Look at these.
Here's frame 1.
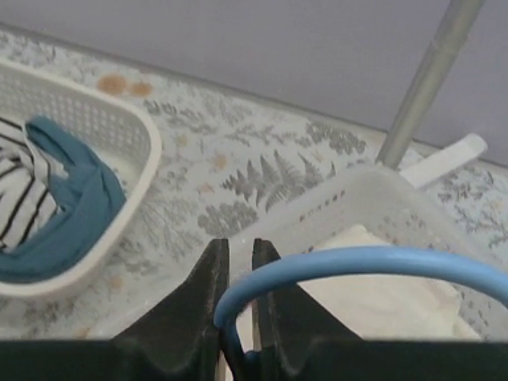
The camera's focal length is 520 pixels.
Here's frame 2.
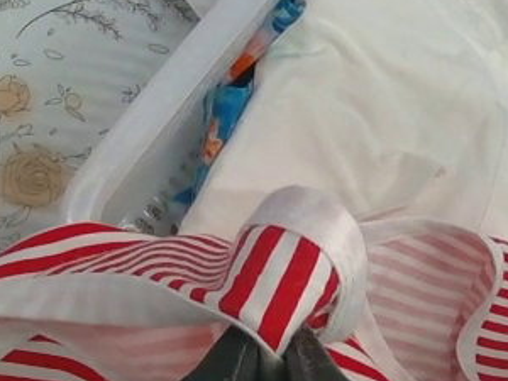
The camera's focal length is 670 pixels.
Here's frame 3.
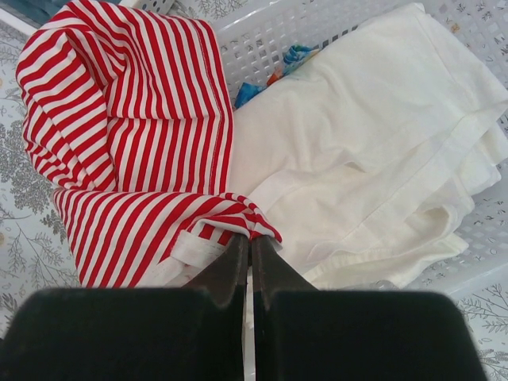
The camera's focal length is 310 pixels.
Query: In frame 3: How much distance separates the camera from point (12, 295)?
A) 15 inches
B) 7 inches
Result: A
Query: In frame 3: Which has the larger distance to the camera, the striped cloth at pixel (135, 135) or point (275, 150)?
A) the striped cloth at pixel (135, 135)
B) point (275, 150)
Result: B
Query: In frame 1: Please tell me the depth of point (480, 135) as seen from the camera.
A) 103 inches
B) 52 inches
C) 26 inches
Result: C
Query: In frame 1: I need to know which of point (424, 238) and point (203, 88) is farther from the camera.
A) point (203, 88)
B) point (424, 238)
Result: A
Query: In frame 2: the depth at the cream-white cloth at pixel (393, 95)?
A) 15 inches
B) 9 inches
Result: A
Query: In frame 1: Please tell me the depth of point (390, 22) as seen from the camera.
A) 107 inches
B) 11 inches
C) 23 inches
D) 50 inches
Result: C
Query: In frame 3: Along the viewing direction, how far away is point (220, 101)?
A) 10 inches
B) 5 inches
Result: A
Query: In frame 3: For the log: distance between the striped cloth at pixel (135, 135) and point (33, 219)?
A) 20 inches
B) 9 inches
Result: B
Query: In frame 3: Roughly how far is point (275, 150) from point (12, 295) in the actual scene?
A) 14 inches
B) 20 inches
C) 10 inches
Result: A
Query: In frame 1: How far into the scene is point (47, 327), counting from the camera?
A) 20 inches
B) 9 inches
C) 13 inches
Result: A
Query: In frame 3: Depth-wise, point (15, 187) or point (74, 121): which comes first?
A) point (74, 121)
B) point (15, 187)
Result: A
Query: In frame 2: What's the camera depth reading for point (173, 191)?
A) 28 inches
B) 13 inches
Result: B
